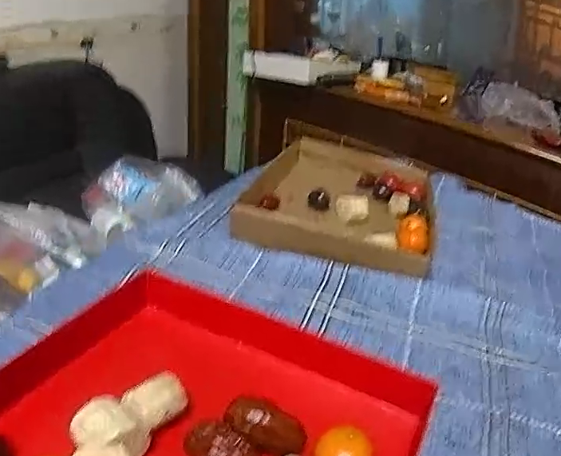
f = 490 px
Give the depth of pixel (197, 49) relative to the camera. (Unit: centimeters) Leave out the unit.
141.1
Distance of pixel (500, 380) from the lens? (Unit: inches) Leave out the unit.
13.7
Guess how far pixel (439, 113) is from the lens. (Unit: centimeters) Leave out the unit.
100.3
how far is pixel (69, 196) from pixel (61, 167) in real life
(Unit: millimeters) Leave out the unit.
95
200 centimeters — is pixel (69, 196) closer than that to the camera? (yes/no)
yes
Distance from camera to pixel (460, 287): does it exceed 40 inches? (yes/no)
no
